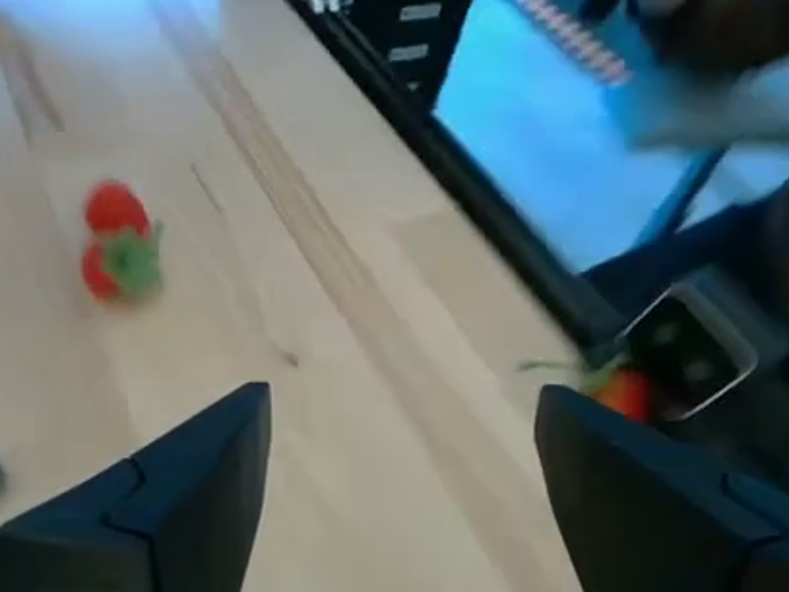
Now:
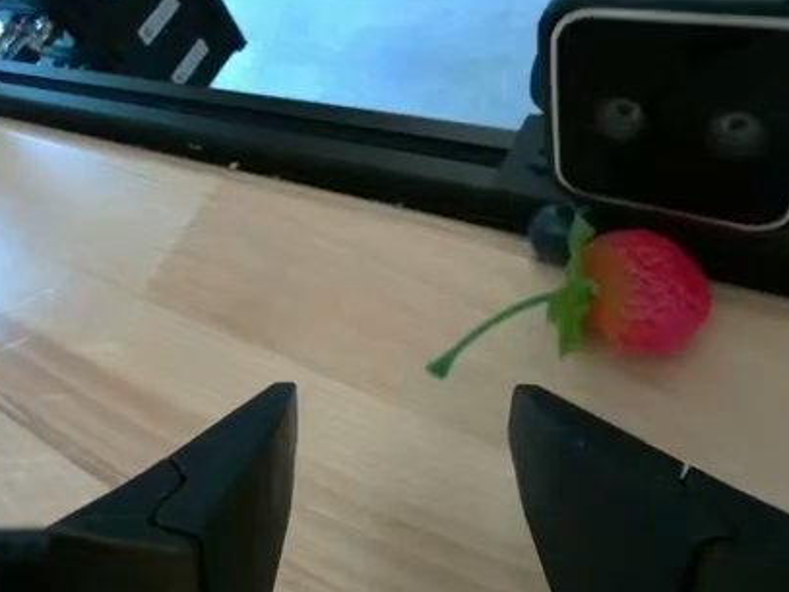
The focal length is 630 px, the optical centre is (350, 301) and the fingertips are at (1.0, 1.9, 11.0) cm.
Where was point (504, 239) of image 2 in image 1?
[574, 345]
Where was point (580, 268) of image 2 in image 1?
[608, 374]
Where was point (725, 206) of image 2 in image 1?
[673, 395]
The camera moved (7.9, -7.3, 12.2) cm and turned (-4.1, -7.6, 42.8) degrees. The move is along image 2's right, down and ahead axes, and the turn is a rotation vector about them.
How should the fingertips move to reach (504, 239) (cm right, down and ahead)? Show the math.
In image 1: (574, 345)
Lens distortion: small
Without the rotation = (574, 345) rotated by (4.1, 7.6, -42.8) degrees = (619, 100)
Shift in y = 100 - 239 = -139 px
Pixels from centre = 100 - 301 = -201 px
Depth = (focal length * move down - pixels from centre * move ahead) / shift = (630 * (-7.3) - (-201) * 12.2) / (-139) = (-4599 - (-2452.2)) / (-139) = -2146.8 / (-139) = 15.4 cm
Right of the camera = (x - centre x) * depth / focal length = (504 - 350) * 15.4 / 630 = 3.8 cm
Down from the camera = (y - centre y) * depth / focal length = (239 - 301) * 15.4 / 630 = -1.5 cm
From the fingertips = (right, down, depth) - fingertips = (3.8, -1.5, 15.4) - (1.0, 1.9, 11.0) = (2.8, -3.4, 4.4) cm
Would the fingertips close on that exact spot? no
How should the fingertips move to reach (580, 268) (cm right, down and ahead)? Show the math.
In image 1: (608, 374)
Lens distortion: small
Without the rotation = (608, 374) rotated by (4.1, 7.6, -42.8) degrees = (668, 96)
Shift in y = 96 - 268 = -172 px
Pixels from centre = 96 - 301 = -205 px
Depth = (focal length * move down - pixels from centre * move ahead) / shift = (630 * (-7.3) - (-205) * 12.2) / (-172) = (-4599 - (-2501)) / (-172) = -2098 / (-172) = 12.2 cm
Right of the camera = (x - centre x) * depth / focal length = (580 - 350) * 12.2 / 630 = 4.5 cm
Down from the camera = (y - centre y) * depth / focal length = (268 - 301) * 12.2 / 630 = -0.6 cm
From the fingertips = (right, down, depth) - fingertips = (4.5, -0.6, 12.2) - (1.0, 1.9, 11.0) = (3.5, -2.5, 1.2) cm
Would the fingertips close on that exact spot? no
